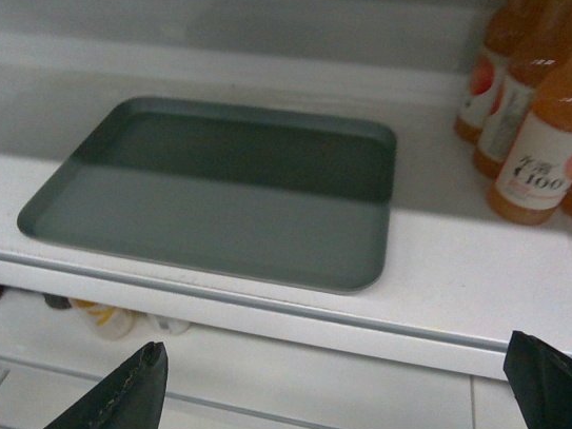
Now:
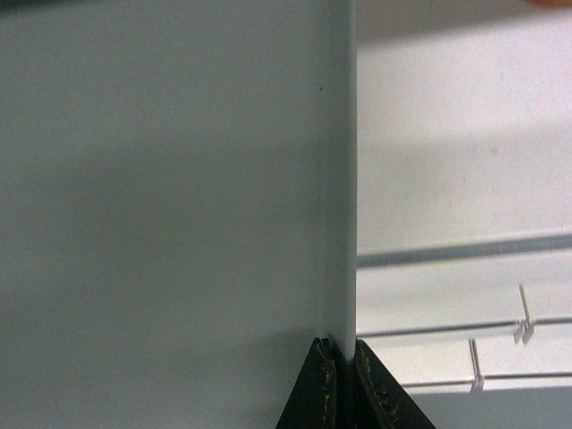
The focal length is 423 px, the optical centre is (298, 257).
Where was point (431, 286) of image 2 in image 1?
[420, 354]
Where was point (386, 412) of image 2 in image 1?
on the gripper
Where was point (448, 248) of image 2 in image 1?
[435, 331]
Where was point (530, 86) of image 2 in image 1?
[501, 259]
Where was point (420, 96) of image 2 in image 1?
[437, 245]
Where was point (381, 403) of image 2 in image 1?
on the gripper
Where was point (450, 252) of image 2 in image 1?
[436, 334]
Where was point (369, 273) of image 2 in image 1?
[385, 333]
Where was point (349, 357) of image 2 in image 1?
on the gripper
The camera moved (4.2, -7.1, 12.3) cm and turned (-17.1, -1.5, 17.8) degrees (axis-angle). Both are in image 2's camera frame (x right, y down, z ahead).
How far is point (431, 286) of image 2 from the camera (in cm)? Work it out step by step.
Same point in image 1: (420, 354)
Lens distortion: small
With the camera's turn undone = (420, 354) rotated by (17.1, 1.5, -17.8) degrees = (435, 185)
Disparity in y = 185 - 286 = -101 px
Pixels from centre = 185 - 257 = -72 px
Depth = (focal length * move down - pixels from centre * move ahead) / disparity = (423 * (-7.1) - (-72) * 12.3) / (-101) = (-3003.3 - (-885.6)) / (-101) = -2117.7 / (-101) = 21.0 cm
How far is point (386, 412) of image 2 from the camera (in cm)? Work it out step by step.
Same point in image 1: it moves with the camera, so can't triangulate
Depth ≈ 7.4 cm
